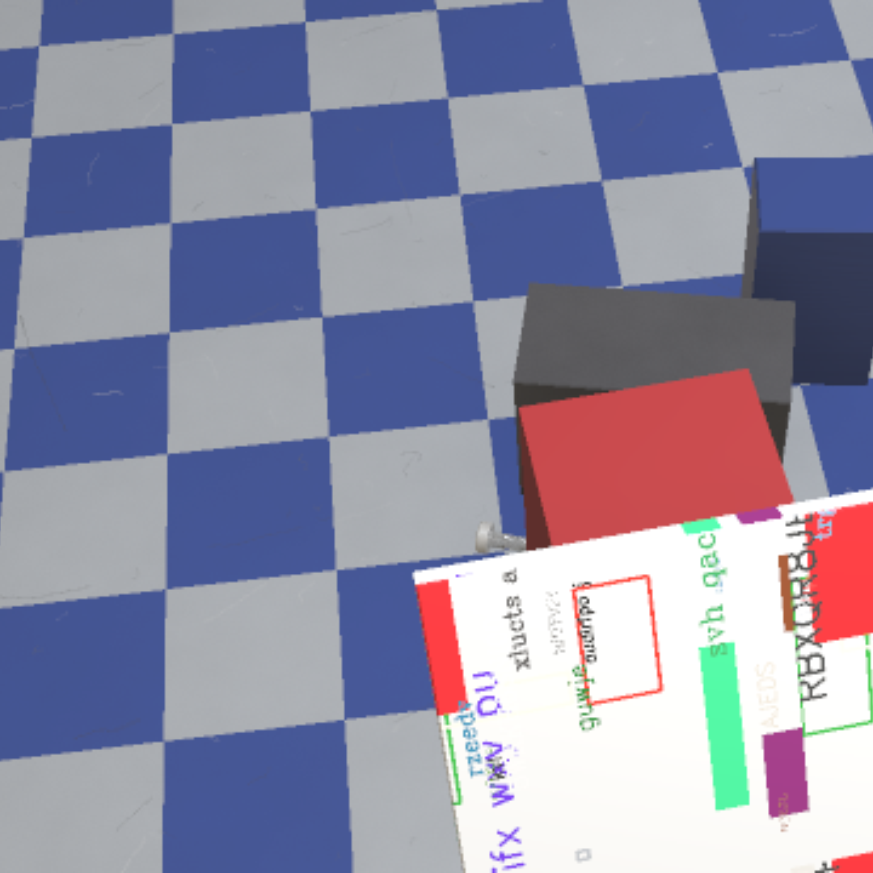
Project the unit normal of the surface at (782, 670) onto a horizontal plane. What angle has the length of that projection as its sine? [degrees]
58°

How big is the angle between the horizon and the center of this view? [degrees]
52°

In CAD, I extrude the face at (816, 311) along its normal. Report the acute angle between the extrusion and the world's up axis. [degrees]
90°

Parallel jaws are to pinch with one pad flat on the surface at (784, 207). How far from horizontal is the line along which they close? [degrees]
90°

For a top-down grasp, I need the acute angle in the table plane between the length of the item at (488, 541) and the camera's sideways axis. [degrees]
16°

